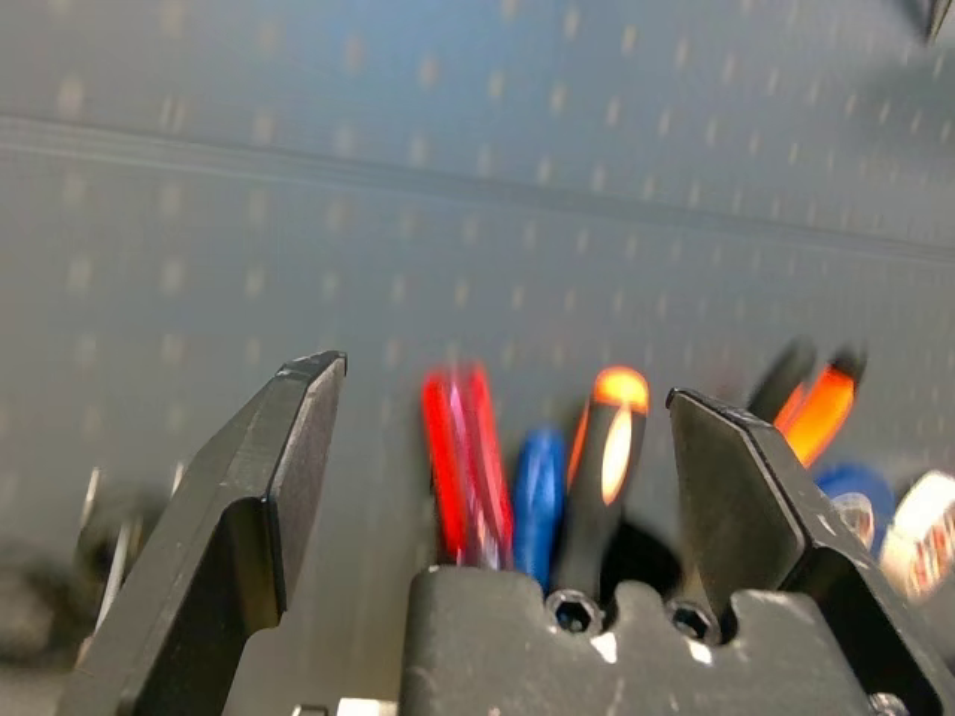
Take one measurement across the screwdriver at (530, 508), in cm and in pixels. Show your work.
Physical size ~ 1.9 cm
Edges: (513, 508), (561, 510)
Apparent size = sqrt((561 - 513)**2 + (510 - 508)**2) = 48 px
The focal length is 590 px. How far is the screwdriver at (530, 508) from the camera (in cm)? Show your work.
Depth = focal length * physical size / apparent size = 590 * 1.9 / 48 = 23.4 cm
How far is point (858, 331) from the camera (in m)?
0.318
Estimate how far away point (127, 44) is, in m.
0.162
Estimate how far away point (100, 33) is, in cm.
15.9
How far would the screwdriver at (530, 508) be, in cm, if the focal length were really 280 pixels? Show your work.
Depth = focal length * physical size / apparent size = 280 * 1.9 / 48 = 11.1 cm
